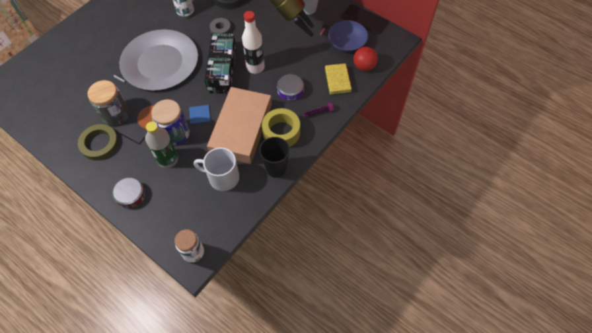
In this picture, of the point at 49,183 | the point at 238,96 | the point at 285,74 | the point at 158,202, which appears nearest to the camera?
the point at 158,202

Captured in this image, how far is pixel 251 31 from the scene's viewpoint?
1.451 meters

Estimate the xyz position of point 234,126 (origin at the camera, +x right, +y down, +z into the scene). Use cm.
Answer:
(-18.2, -11.9, 144.7)

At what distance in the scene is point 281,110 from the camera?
1476 millimetres

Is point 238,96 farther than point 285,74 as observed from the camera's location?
No

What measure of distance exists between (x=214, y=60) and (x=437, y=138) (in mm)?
1147

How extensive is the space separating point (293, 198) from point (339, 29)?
0.751 meters

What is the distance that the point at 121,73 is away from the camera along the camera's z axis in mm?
1583

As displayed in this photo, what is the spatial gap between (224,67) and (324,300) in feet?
3.151

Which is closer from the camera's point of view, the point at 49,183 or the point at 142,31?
the point at 142,31

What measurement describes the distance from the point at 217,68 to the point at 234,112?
0.545ft

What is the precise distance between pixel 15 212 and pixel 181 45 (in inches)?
42.74

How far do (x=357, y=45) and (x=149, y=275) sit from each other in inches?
46.87

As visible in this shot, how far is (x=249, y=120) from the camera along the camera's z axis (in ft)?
4.779

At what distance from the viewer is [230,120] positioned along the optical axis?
4.781 feet

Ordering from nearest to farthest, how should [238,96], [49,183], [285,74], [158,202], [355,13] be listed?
[158,202]
[238,96]
[285,74]
[355,13]
[49,183]

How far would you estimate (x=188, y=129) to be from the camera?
1478 mm

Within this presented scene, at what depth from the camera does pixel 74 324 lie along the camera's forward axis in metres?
1.841

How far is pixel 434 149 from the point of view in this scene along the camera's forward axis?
2187mm

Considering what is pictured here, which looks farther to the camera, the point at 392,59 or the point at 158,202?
the point at 392,59

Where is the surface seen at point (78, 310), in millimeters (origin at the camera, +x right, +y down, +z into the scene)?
(-838, 553, 1866)

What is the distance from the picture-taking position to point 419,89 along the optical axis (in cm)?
234.5

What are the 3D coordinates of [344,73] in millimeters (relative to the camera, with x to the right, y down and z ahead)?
(157, -303, 1571)
